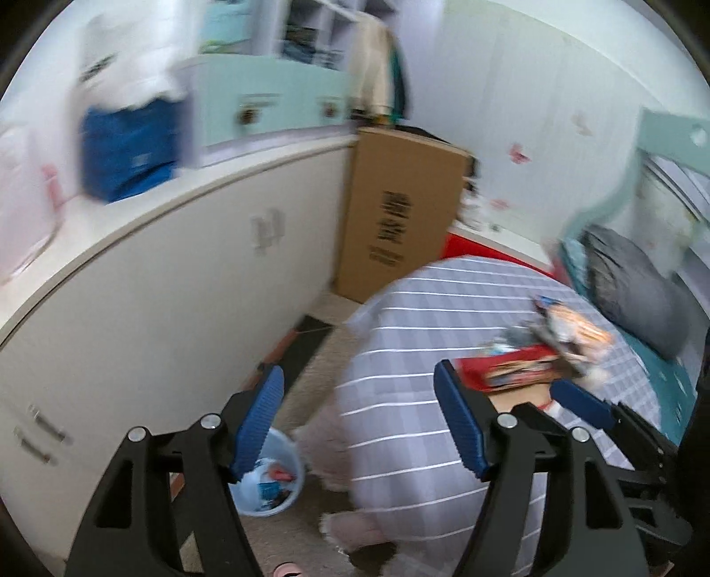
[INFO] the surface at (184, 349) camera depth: 553 millimeters
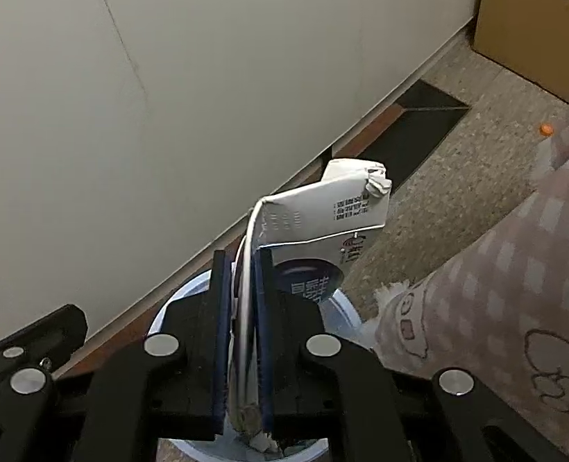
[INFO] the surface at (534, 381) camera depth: 165 millimeters
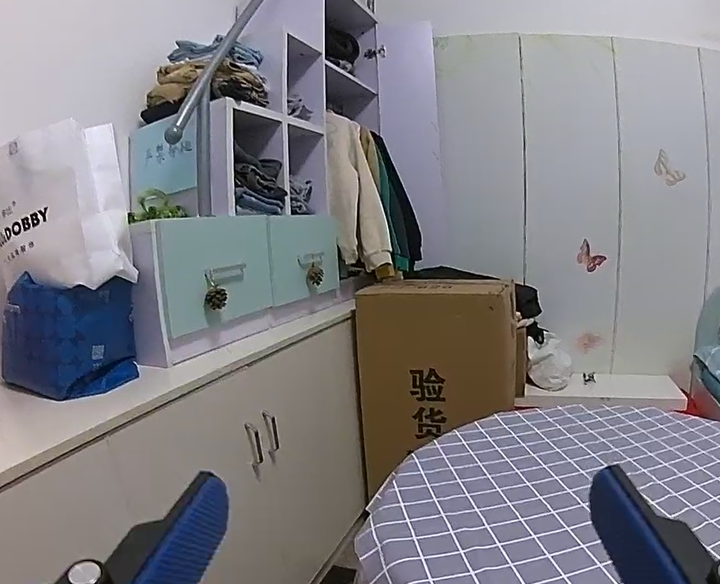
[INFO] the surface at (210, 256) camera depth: 991 millimeters
